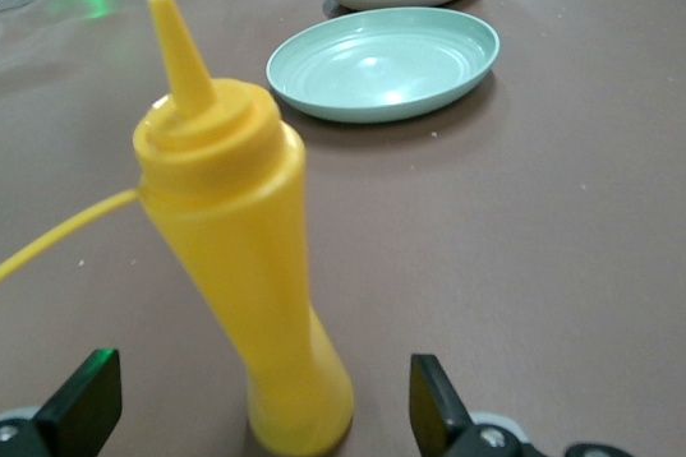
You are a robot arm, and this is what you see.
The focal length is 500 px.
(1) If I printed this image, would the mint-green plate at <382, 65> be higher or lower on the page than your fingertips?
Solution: In the image, the mint-green plate at <382, 65> appears higher than the fingertips.
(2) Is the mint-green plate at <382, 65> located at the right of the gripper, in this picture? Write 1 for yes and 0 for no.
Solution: 1
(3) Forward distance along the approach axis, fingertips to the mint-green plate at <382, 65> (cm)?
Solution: Something like 30.1 cm.
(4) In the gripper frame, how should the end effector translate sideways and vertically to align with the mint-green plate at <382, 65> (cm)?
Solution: Move the gripper 8.7 cm to the right and 13.2 cm up.
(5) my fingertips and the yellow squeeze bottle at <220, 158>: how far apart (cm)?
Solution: roughly 9.1 cm
